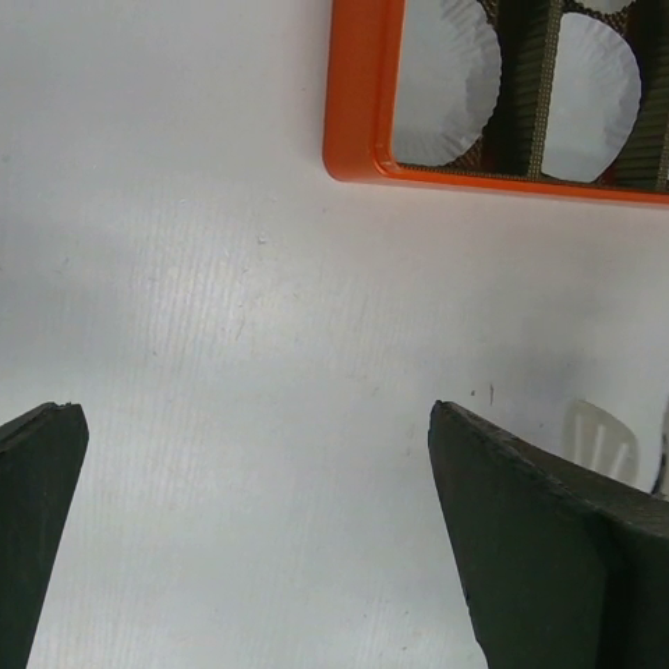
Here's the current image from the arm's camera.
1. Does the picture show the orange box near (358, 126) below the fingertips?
No
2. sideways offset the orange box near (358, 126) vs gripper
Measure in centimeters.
5.0 cm right
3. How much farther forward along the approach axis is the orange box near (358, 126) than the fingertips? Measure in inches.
Approx. 7.4 in
